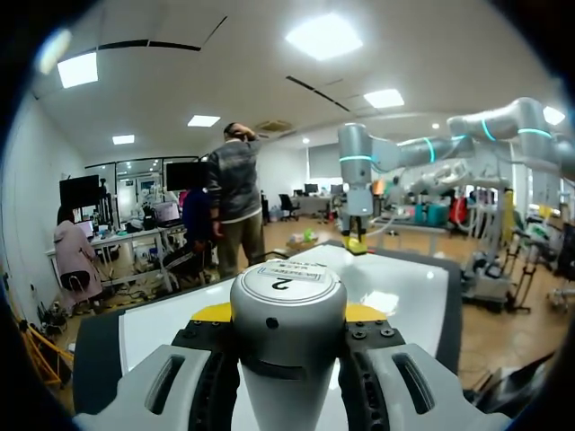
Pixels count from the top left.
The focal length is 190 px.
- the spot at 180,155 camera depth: 4.98 meters
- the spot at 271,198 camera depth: 5.89 meters
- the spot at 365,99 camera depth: 2.67 meters
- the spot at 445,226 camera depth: 1.22 meters
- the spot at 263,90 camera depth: 2.41 meters
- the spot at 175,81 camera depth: 1.66 meters
